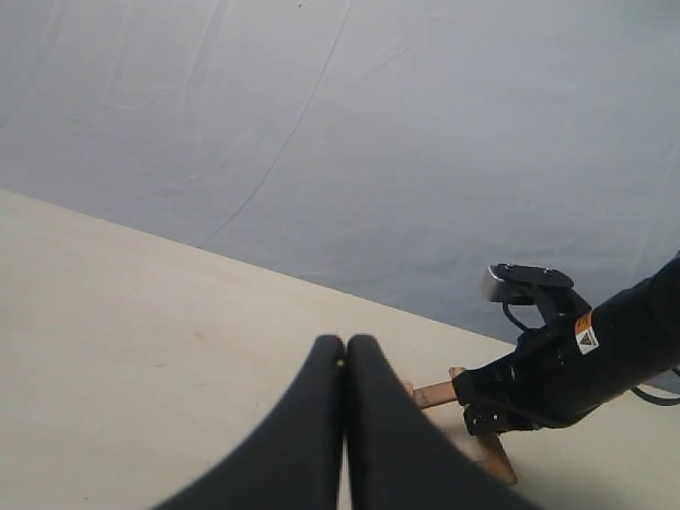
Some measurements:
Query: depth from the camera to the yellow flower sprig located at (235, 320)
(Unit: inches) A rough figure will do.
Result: Not in the image
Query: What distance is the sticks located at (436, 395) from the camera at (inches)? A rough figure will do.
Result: 19 in
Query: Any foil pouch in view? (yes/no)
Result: No
